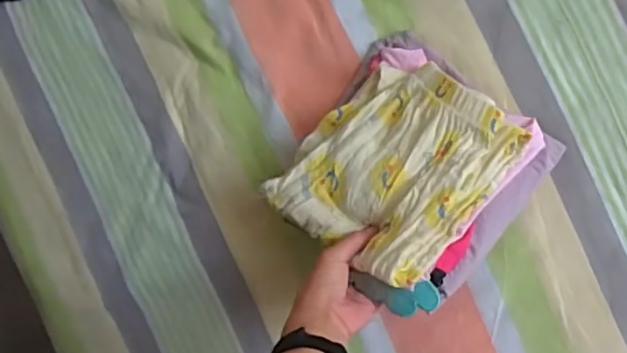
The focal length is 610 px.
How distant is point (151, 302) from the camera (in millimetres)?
834

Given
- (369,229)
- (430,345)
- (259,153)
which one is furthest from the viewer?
(259,153)

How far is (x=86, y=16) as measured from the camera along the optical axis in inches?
34.88

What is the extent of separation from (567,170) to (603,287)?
0.137 metres

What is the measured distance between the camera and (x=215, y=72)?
81.7cm

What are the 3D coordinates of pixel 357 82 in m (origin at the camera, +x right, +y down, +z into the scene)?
(0.056, -0.108, 0.734)

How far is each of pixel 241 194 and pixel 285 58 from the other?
0.176m

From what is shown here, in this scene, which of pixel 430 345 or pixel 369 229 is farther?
pixel 430 345

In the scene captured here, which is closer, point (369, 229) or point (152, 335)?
point (369, 229)

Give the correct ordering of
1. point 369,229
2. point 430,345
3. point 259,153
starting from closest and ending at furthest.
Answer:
point 369,229 → point 430,345 → point 259,153

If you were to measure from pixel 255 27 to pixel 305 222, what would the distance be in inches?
10.64

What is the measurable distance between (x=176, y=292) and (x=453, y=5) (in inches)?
19.32

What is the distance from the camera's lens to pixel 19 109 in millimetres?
925

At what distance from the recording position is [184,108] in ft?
2.717

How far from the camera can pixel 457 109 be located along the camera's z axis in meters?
0.614

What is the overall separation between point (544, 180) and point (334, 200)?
0.770 feet

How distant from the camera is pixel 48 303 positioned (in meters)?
0.908

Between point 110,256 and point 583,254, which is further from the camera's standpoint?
point 110,256

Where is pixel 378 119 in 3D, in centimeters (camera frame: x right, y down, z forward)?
(7.3, -6.0, 66.5)

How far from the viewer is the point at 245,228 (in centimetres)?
79.5

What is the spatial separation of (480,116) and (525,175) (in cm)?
8.3

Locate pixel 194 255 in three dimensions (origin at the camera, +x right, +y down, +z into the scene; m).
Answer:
(-0.141, 0.101, 0.816)

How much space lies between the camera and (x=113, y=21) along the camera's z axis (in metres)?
0.869
